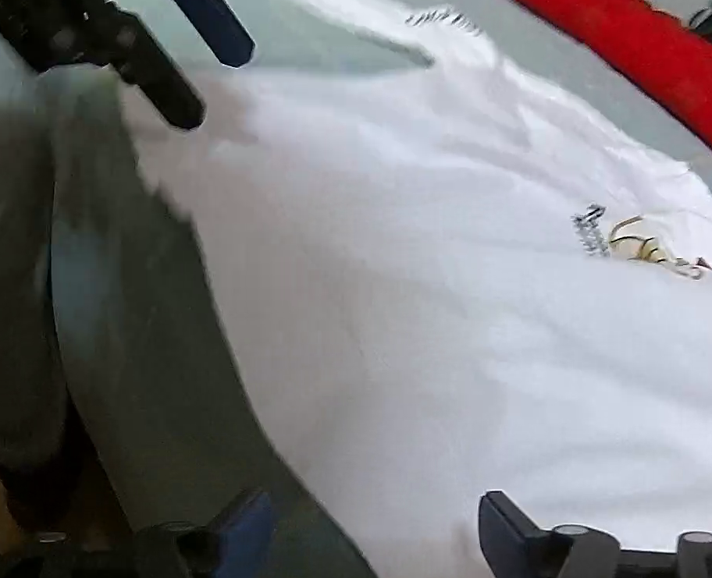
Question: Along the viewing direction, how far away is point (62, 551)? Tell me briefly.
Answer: Approximately 82 mm.

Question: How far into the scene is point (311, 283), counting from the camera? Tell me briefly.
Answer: It's 281 mm away.

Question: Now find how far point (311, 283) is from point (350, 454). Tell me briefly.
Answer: They're about 89 mm apart.

